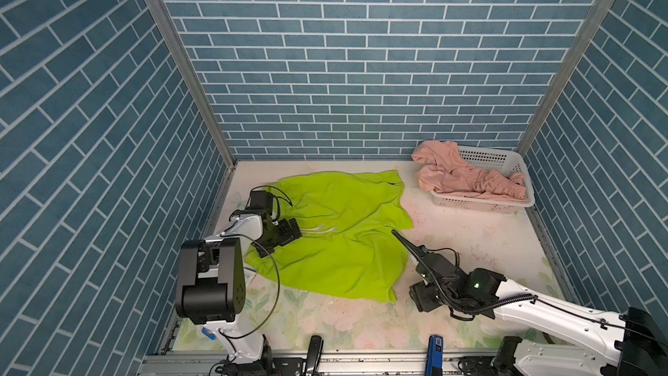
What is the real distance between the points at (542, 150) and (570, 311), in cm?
79.4
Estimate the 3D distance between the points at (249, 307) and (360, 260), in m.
0.350
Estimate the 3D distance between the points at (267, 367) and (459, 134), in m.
1.003
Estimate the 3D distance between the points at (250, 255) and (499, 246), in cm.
80.3
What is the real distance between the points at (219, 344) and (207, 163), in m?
0.647
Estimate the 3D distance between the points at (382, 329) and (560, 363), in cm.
42.3
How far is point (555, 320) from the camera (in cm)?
47.9
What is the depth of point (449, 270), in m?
0.623
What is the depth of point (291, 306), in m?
0.868
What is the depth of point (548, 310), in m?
0.490
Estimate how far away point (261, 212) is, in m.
0.714
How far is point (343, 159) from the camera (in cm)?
128.4
